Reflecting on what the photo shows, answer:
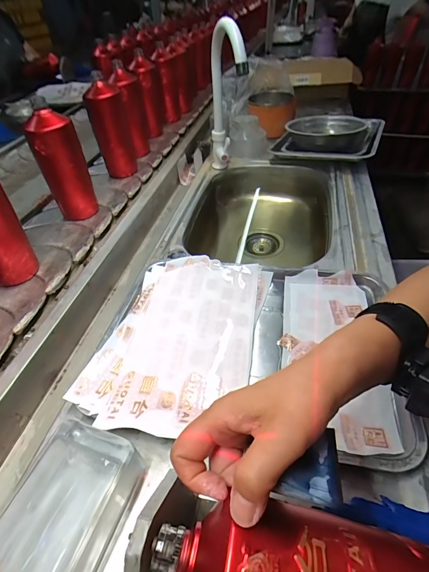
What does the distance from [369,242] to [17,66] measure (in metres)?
1.794

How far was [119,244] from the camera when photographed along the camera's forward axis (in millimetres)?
598

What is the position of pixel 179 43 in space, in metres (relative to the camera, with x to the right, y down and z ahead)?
(-0.117, -0.801, 1.067)

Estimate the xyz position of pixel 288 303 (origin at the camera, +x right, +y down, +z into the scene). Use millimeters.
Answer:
(112, 27, 485)

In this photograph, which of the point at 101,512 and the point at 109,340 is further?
the point at 109,340

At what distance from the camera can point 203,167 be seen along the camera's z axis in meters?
0.866

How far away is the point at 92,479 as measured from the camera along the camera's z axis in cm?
29.0

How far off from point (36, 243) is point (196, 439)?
54.5 cm

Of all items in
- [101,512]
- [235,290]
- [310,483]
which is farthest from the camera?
[235,290]

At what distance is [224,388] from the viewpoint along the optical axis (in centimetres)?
39.1

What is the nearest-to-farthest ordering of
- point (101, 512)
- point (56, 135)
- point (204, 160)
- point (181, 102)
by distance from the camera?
point (101, 512) < point (56, 135) < point (204, 160) < point (181, 102)

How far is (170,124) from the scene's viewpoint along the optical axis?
3.479 ft

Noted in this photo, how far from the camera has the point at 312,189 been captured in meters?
0.849

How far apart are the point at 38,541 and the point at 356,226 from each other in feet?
2.086

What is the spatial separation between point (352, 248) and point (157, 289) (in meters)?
0.338

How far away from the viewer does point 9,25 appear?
1553mm

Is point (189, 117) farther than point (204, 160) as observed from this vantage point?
Yes

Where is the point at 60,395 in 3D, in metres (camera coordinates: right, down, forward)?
(-0.212, 0.151, 0.444)

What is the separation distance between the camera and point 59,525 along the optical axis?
10.53 inches

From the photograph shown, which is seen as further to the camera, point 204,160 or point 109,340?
point 204,160

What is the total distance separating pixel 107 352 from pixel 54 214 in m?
0.399

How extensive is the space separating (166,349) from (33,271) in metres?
0.289

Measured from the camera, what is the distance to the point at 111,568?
285mm
